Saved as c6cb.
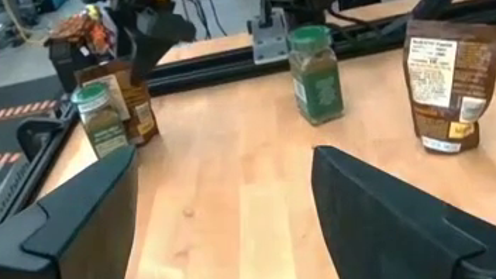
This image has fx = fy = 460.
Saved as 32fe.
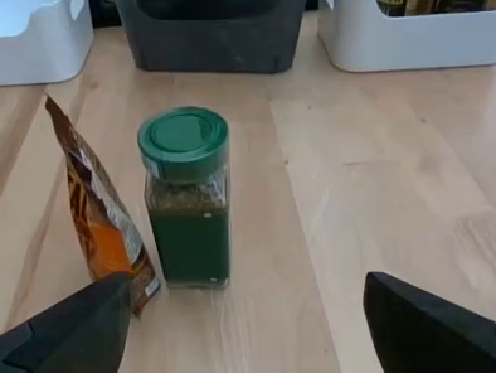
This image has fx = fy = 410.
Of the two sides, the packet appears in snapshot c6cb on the right.
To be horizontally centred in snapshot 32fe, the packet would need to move right.
